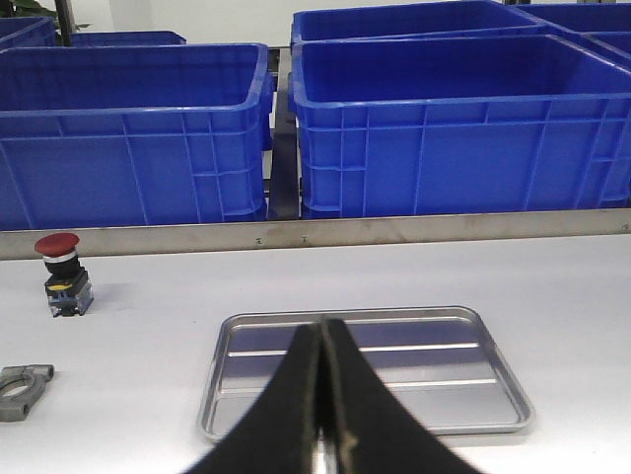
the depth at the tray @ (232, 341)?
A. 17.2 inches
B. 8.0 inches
A. 17.2 inches
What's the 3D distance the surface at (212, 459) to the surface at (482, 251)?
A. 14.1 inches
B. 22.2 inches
B. 22.2 inches
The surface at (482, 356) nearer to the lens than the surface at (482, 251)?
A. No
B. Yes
B. Yes
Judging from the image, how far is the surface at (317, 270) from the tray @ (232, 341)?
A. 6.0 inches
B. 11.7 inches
A. 6.0 inches
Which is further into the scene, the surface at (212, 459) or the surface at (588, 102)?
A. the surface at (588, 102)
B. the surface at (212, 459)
A. the surface at (588, 102)
